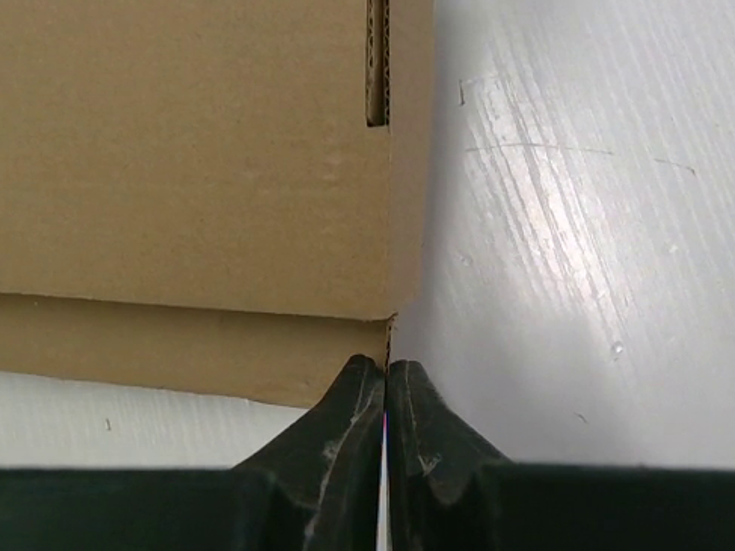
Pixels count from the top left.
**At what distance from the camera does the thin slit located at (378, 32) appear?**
around 5.2 in

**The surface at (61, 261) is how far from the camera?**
around 6.7 in

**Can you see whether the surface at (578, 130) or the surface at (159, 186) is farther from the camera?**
the surface at (578, 130)

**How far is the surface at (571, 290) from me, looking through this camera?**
around 7.1 in

